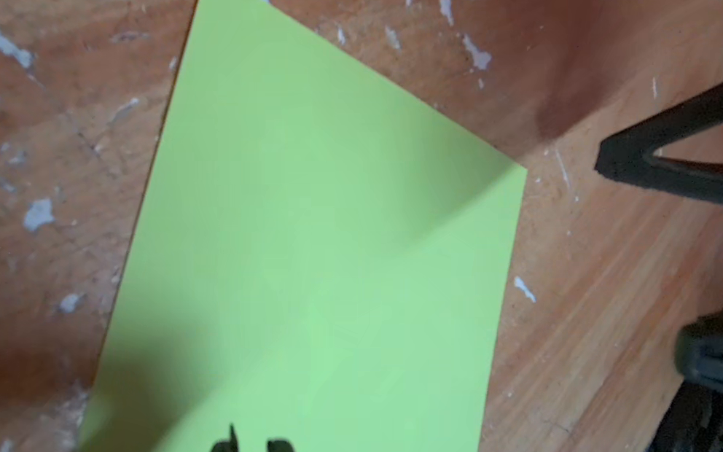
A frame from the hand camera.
The spot at (589, 15) is how far from the camera?
[1] 23.5 centimeters
[2] 13.4 centimeters

1

Depth ordering question: the spot at (643, 404) in front of the spot at (9, 356) relative to the camera?
[1] Yes
[2] No

2

How far does the camera sit from the spot at (603, 25)?
[1] 13.6 centimeters
[2] 24.7 centimeters

2

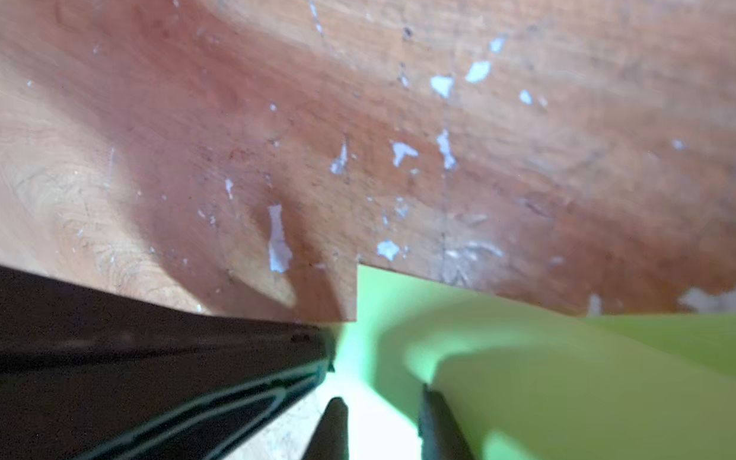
The spot at (271, 293) is how far from the camera?
[1] 31.5 centimeters
[2] 8.1 centimeters
[3] 20.1 centimeters
[4] 12.8 centimeters

4

Depth ordering question: the spot at (135, 193) in front of the spot at (597, 266) relative to the camera?
[1] No
[2] Yes

1

How far does the camera sit from the spot at (105, 206)?
[1] 17.5 centimeters
[2] 8.6 centimeters
[3] 4.3 centimeters

1

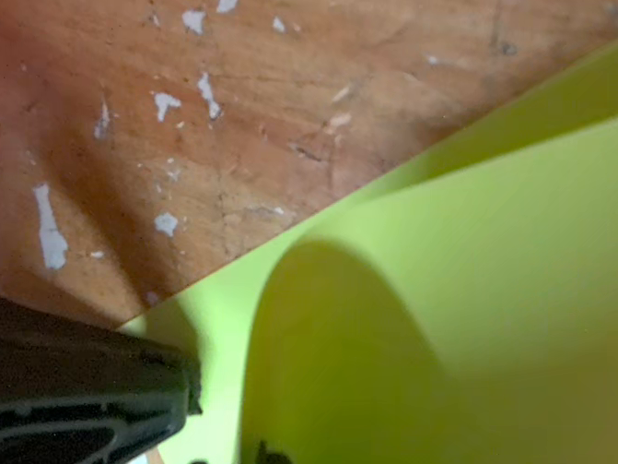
The spot at (404, 434) is how far from the camera?
[1] 10.7 centimeters
[2] 18.3 centimeters

1

Depth ordering question: the spot at (7, 79) in front of the spot at (315, 191) relative to the camera?
[1] No
[2] Yes

1

How far does the camera sit from the spot at (504, 381)?
[1] 9.8 centimeters
[2] 5.1 centimeters
[3] 2.7 centimeters
[4] 1.4 centimeters

1

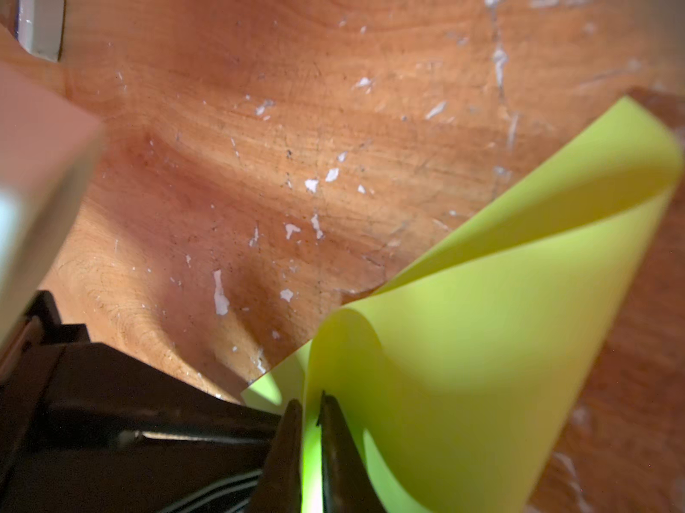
The spot at (343, 478) is how far from the camera?
[1] 6.4 centimeters
[2] 3.9 centimeters
[3] 10.6 centimeters
[4] 17.4 centimeters

1

Depth ordering question: the spot at (589, 482) in front of the spot at (273, 197) relative to the camera?
[1] Yes
[2] No

1

How far does the camera sit from the spot at (201, 260)?
[1] 12.8 centimeters
[2] 7.0 centimeters

1

